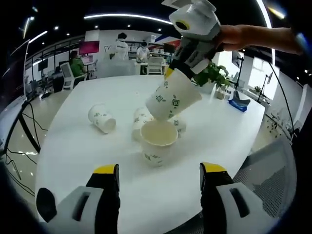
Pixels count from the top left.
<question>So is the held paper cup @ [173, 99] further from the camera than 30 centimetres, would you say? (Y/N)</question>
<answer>N.</answer>
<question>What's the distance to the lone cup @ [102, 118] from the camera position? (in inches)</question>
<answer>10.9</answer>
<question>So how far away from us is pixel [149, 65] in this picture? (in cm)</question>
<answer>265.3</answer>
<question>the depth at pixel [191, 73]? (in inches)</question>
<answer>6.9</answer>
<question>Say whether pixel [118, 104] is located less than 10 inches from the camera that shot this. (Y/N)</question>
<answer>N.</answer>
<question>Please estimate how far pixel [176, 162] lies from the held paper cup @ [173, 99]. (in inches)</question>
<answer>6.6</answer>
